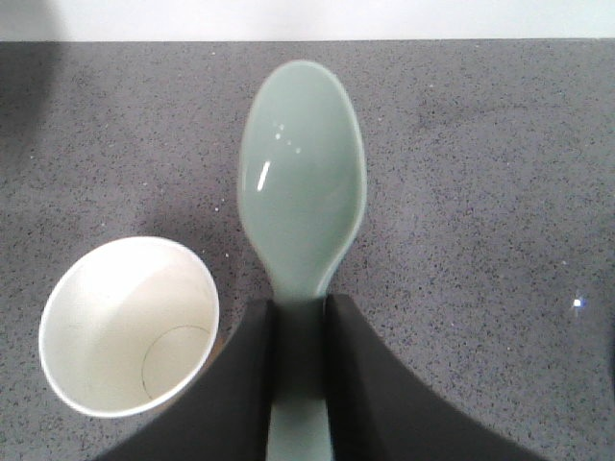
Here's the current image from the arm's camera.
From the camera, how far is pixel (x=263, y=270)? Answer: The camera is 37.9 centimeters from pixel (x=263, y=270).
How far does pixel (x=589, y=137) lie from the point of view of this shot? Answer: I'd estimate 44.8 centimeters.
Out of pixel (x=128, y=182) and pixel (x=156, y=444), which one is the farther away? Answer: Pixel (x=128, y=182), I'd say.
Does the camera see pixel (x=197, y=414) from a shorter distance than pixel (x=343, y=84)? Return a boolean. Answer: True
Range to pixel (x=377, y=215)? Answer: About 40.4 centimeters.
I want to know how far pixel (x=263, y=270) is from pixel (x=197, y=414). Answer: Around 30.9 centimeters, point to point.
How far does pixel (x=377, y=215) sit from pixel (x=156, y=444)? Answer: approx 35.4 centimeters
